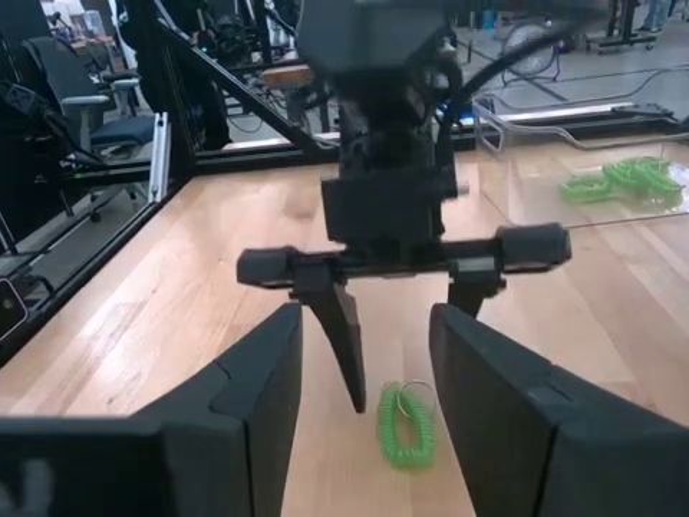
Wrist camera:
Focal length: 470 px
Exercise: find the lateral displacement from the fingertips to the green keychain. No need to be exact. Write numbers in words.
right four centimetres
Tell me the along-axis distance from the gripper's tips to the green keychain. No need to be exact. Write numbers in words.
thirteen centimetres
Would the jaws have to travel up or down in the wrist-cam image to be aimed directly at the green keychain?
down
